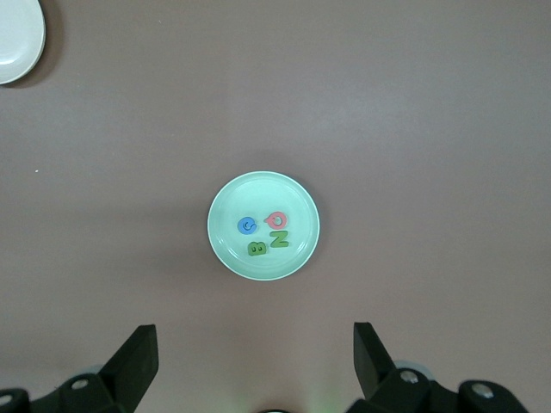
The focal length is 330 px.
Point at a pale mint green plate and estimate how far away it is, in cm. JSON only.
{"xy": [259, 254], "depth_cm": 61.5}
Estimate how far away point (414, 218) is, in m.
0.602
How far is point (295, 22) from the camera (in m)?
0.558
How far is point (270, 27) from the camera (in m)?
0.561
